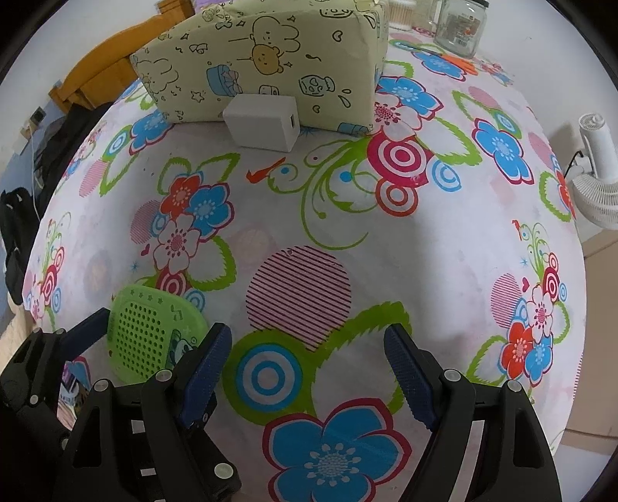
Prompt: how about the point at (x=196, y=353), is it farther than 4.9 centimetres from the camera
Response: yep

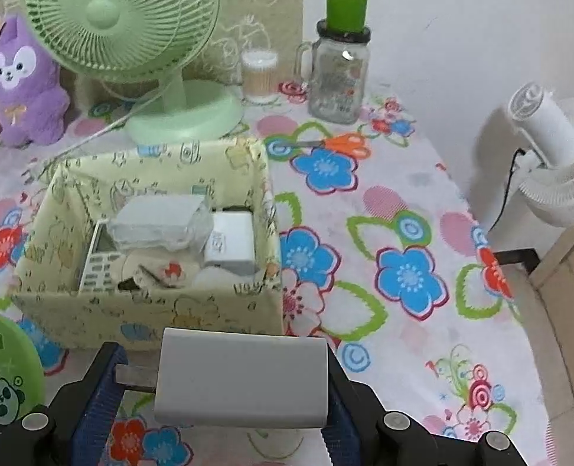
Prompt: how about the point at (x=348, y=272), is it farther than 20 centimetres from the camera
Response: yep

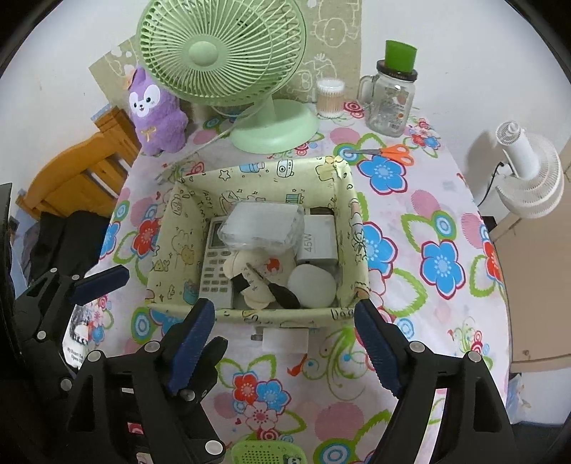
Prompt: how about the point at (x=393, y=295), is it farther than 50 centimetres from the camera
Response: nope

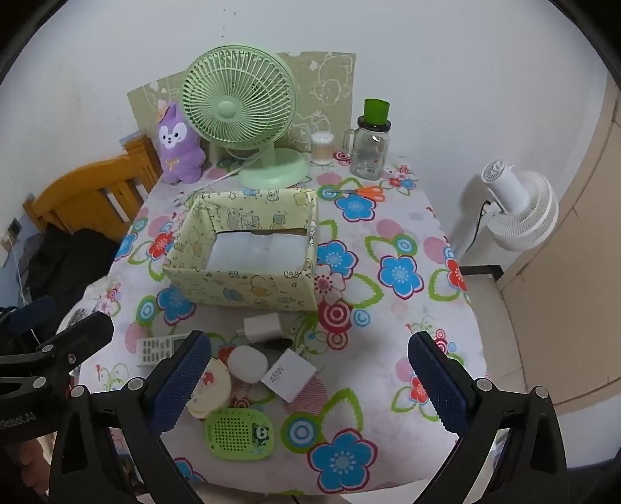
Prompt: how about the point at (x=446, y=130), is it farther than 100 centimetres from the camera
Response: nope

